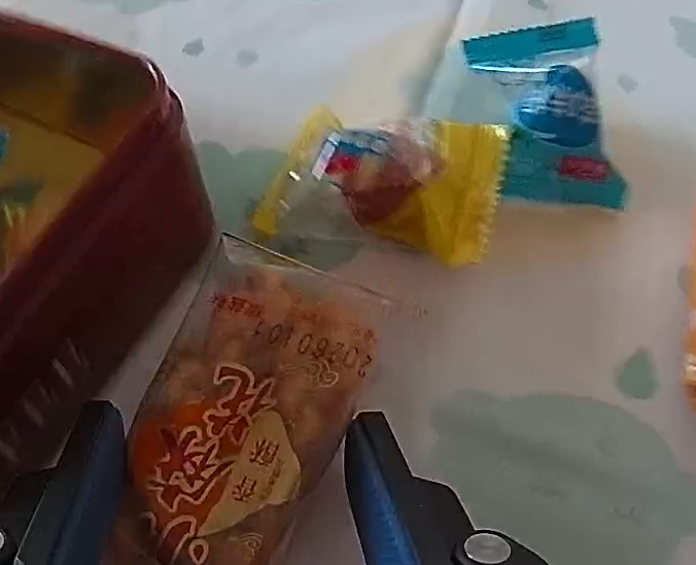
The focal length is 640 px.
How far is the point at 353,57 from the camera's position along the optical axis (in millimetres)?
197

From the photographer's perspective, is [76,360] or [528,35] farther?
[528,35]

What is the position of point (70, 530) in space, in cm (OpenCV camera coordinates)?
(-3.7, 3.5, 7.8)

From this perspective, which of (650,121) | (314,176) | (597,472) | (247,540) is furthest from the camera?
(650,121)

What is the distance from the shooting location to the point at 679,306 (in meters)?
0.153

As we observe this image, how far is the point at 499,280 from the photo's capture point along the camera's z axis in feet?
0.513

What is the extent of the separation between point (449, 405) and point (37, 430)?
0.089 meters

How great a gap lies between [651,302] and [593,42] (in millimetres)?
76

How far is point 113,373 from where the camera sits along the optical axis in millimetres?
139

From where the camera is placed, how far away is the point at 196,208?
141mm

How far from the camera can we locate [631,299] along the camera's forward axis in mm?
154

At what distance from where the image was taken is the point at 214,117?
0.184 metres

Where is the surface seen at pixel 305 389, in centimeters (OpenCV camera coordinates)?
(-0.8, 2.1, 12.2)

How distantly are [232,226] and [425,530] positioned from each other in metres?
0.101

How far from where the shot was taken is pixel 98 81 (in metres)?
0.136

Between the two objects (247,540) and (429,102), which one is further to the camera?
(429,102)

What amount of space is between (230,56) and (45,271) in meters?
0.121

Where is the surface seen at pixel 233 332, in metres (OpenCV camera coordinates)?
(-0.023, 0.010, 0.125)

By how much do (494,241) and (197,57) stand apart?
115 mm

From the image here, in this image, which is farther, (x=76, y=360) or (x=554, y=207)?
(x=554, y=207)

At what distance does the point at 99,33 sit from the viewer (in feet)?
0.677

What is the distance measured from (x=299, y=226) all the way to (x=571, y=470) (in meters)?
0.091

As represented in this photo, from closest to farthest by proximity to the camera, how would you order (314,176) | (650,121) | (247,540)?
(247,540), (314,176), (650,121)
